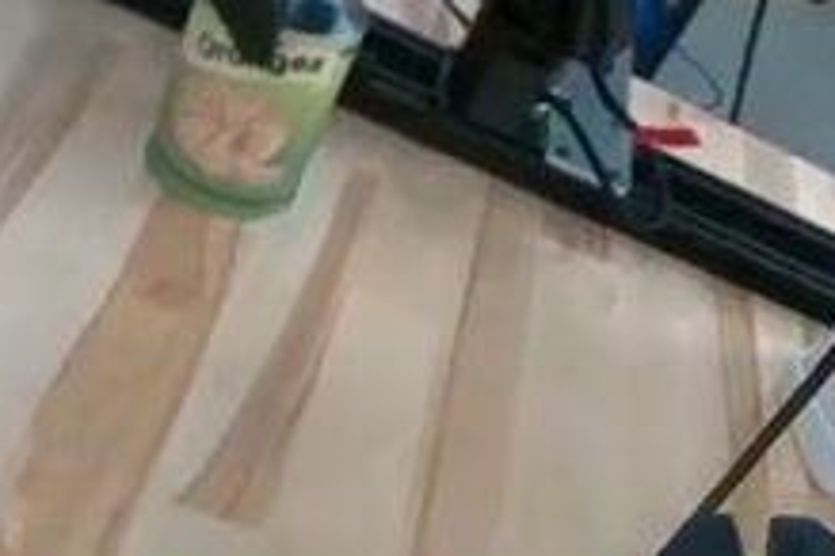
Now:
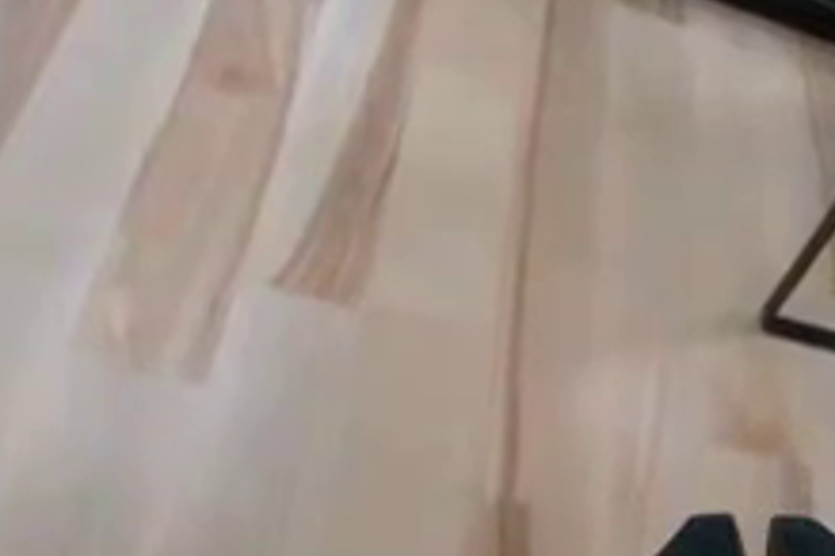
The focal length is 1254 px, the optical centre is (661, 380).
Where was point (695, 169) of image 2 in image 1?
[607, 407]
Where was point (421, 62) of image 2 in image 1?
[350, 284]
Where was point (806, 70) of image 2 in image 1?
[719, 314]
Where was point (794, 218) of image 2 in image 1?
[701, 462]
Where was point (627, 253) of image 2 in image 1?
[533, 488]
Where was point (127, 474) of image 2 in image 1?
out of view
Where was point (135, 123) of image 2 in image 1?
[58, 327]
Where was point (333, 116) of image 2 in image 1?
[257, 332]
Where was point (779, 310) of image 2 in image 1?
hidden
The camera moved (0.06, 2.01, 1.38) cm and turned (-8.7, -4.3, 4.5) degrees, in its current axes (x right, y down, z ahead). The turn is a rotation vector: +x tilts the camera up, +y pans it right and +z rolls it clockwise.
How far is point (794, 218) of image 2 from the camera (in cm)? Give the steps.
Match in image 1: (701, 462)
Lens distortion: small
Corrected for the turn = (701, 462) rotated by (8.7, 4.3, -4.5) degrees = (795, 264)
Shift in y = 264 - 218 = 46 px
Pixels from centre = 264 - 380 = -116 px
Depth = (focal length * move down - pixels from centre * move ahead) / shift = (1254 * 2.01 - (-116) * 1.38) / 46 = (2520.54 - (-160.08)) / 46 = 2680.62 / 46 = 58.3 cm
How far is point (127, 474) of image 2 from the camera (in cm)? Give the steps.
Match in image 1: out of view, so can't triangulate
Depth ≈ 36.7 cm
